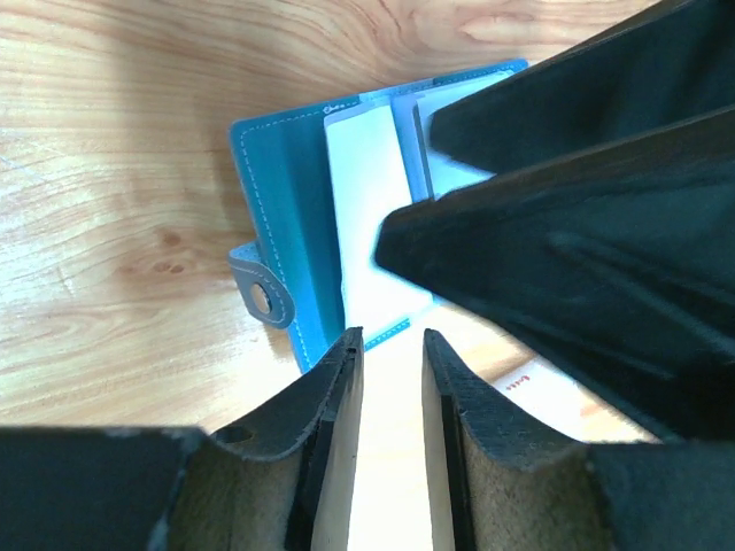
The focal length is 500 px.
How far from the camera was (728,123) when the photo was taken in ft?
0.22

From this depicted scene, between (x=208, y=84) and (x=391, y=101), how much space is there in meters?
0.07

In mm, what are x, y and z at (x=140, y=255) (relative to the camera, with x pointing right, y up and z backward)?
(-80, 7, -181)

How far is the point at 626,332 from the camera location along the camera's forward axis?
0.300ft

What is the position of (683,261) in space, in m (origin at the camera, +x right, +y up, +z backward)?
(0.052, 0.002, -0.078)

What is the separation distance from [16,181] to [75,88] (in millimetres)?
35

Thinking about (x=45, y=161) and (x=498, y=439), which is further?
(x=45, y=161)

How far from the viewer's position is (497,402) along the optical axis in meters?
0.09

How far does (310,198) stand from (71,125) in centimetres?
8.0

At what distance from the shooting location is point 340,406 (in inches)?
3.48

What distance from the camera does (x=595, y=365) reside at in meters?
0.10

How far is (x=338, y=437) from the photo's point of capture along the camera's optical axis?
0.08 meters

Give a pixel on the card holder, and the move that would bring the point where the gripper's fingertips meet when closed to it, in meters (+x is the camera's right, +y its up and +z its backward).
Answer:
(291,218), offset (-0.035, 0.040, -0.038)

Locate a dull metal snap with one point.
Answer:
(263, 299)

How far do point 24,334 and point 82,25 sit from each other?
0.10 meters

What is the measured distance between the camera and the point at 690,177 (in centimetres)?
6.6

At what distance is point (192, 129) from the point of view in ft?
0.59

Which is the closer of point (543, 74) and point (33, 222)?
point (543, 74)

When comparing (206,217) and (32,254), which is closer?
(32,254)
